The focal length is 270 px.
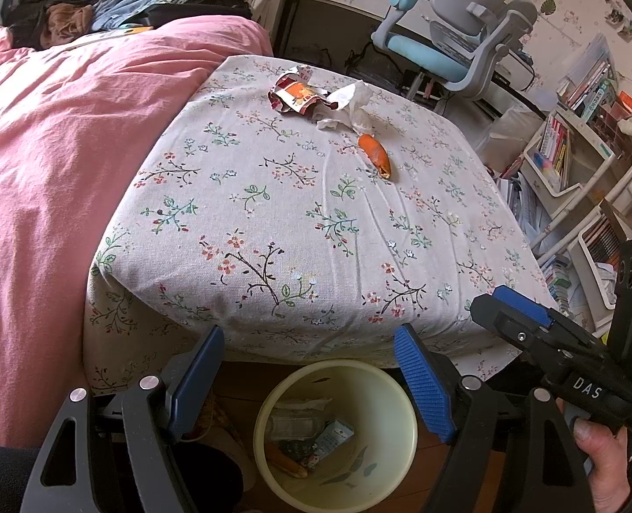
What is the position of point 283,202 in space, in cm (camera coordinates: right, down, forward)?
(-2.6, -4.4, 21.9)

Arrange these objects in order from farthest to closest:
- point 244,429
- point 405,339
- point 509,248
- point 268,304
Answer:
point 244,429, point 509,248, point 268,304, point 405,339

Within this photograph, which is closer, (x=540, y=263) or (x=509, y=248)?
(x=509, y=248)

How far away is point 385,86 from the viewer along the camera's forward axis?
1.266 meters

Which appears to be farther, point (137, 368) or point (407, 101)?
point (407, 101)

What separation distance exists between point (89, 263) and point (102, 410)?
14.7 cm

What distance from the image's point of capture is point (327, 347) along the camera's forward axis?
0.246m

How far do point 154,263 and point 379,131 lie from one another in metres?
0.345

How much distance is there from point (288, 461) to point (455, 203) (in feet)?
1.587

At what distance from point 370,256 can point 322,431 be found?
1.306 feet

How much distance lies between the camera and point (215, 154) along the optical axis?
0.753 ft

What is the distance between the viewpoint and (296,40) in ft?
4.048

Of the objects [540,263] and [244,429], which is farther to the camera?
[540,263]

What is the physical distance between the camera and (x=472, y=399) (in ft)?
0.206

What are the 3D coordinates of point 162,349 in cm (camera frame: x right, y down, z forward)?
(-16.4, 10.0, 24.7)

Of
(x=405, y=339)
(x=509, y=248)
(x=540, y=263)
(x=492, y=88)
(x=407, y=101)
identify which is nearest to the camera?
(x=405, y=339)

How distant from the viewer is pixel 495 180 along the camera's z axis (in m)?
0.856

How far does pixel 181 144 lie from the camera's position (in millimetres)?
223

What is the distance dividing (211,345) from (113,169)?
199mm

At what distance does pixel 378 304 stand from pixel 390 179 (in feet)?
0.541

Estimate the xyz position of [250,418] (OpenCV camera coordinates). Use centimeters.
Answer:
(-12.4, 31.4, 44.6)

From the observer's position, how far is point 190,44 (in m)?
0.317

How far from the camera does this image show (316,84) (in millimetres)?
407
